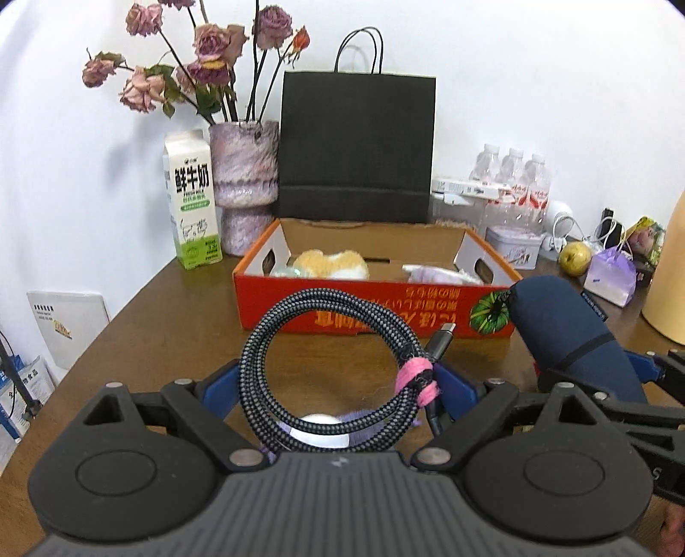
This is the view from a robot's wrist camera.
From the look of it, pixel (152, 436) is 5.8 cm from the camera.
In this image, the depth of pixel (490, 43) is roughly 47.2 cm.
Measured from the camera, the farther of pixel (428, 79) and pixel (495, 97) is pixel (495, 97).
